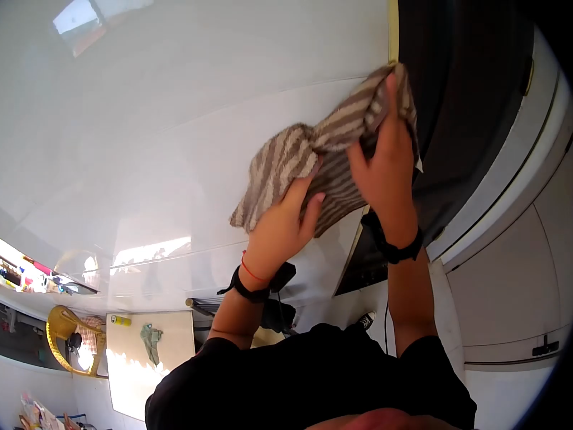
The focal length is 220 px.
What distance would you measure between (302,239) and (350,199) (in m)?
0.152

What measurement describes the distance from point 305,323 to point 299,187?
1.449 metres

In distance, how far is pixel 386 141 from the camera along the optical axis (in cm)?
21.2

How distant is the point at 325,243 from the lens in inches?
59.53

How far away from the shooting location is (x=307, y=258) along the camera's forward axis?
1513mm

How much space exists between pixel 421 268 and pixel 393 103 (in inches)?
9.27

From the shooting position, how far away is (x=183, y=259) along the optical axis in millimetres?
1257

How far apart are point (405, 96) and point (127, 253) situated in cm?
164.5

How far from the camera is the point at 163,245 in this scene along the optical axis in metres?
1.369

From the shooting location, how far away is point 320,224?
1.356ft

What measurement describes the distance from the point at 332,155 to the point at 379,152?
0.253 ft

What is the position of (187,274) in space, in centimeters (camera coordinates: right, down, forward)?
(-59.2, 36.4, 120.5)

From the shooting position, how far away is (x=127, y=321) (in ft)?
3.313

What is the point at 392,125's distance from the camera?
0.203 meters

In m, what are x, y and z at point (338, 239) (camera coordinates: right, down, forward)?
(0.354, 0.165, 1.450)

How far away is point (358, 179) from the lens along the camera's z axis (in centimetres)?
25.0

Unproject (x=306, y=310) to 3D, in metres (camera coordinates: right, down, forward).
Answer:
(0.161, 0.689, 1.483)
